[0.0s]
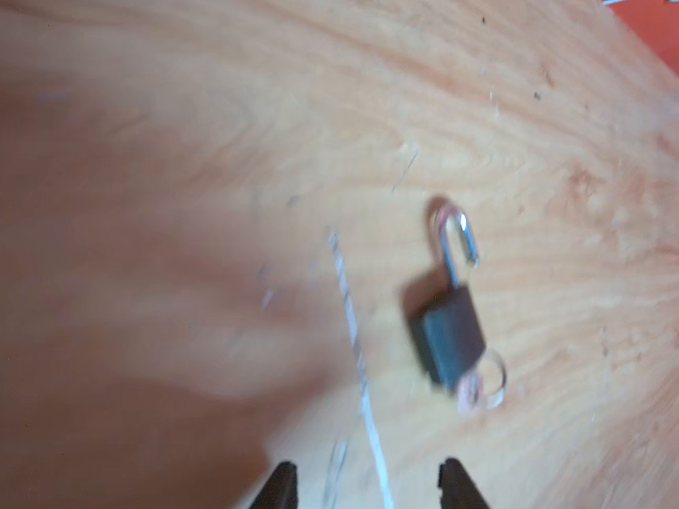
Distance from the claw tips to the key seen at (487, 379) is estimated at 3.6 inches.
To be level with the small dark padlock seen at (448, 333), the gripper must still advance 1.9 inches.
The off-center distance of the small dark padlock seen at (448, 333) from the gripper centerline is 1.3 inches to the right.
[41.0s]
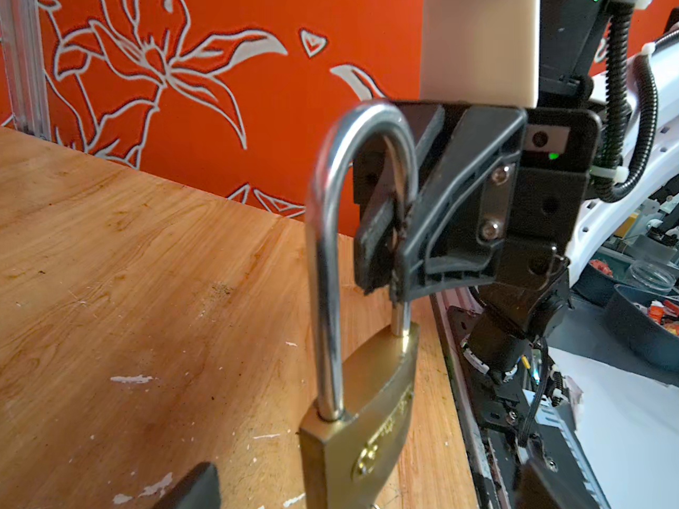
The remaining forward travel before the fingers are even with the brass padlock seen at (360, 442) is 0.2 inches.
